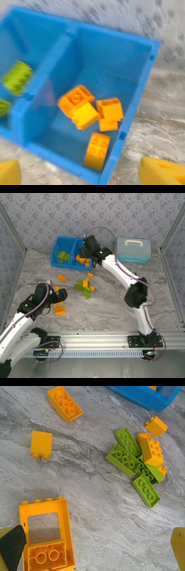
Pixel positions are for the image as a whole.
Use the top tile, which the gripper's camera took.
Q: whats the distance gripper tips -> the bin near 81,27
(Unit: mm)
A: 282
